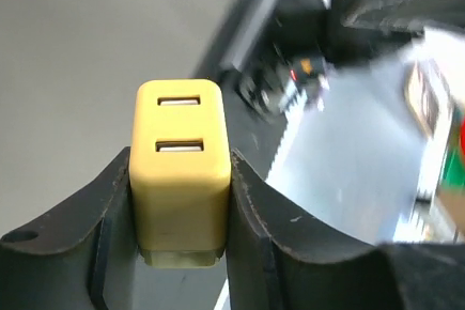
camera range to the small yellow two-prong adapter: 10.2 centimetres
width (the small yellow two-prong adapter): 2.5 centimetres
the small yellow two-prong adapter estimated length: 5.4 centimetres
